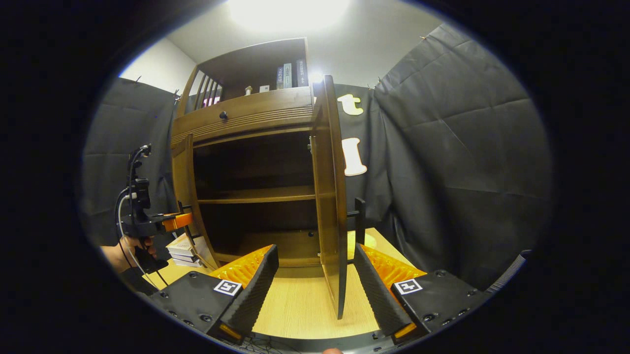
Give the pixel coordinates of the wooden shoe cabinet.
[246, 115]
